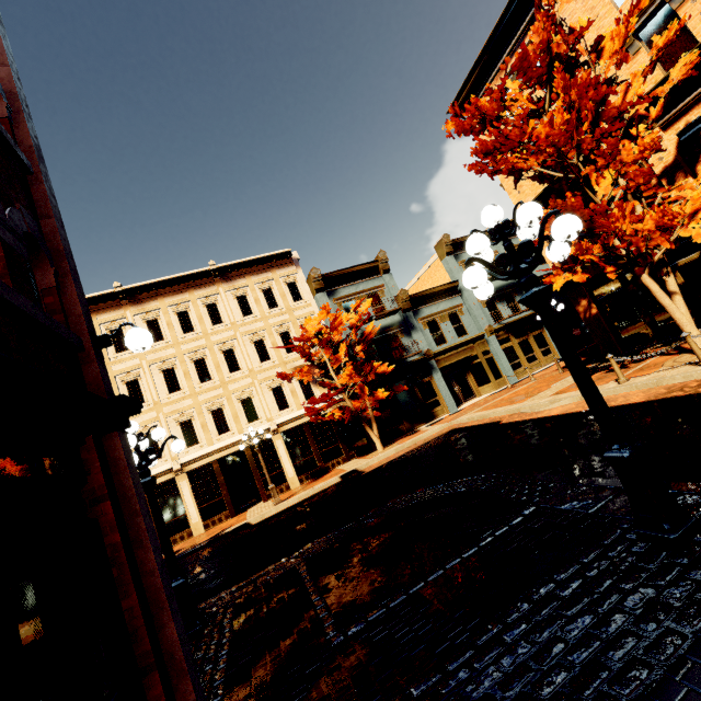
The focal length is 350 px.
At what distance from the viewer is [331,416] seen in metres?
18.0

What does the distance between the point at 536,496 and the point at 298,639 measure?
3.82 metres

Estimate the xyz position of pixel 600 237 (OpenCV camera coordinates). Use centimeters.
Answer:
(701, -317, 981)

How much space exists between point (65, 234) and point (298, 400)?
16.1 meters

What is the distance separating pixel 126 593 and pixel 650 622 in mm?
4352

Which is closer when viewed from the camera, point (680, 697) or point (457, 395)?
point (680, 697)

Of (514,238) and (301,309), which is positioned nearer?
(301,309)

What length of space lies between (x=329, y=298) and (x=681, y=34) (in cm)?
1752

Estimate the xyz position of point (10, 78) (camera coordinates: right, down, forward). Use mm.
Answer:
(-4643, -3716, 4785)

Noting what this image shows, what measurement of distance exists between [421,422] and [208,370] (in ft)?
41.7

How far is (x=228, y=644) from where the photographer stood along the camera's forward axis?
4883 millimetres

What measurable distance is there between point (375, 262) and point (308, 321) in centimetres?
701

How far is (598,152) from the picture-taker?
860 centimetres

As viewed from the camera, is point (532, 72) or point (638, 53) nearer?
point (532, 72)

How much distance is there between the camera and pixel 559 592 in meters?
3.18

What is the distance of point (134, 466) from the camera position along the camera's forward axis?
404cm

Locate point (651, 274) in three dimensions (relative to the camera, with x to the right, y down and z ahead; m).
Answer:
(8.50, -2.15, 9.91)

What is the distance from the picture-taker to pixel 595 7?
12.5 m

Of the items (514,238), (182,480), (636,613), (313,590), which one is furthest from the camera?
(514,238)

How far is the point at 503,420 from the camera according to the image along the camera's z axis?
13.2 m

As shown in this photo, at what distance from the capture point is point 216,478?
18.0 meters

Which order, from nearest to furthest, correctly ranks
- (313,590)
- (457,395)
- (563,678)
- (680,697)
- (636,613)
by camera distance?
(680,697) < (563,678) < (636,613) < (313,590) < (457,395)

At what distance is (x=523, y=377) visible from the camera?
2408 cm
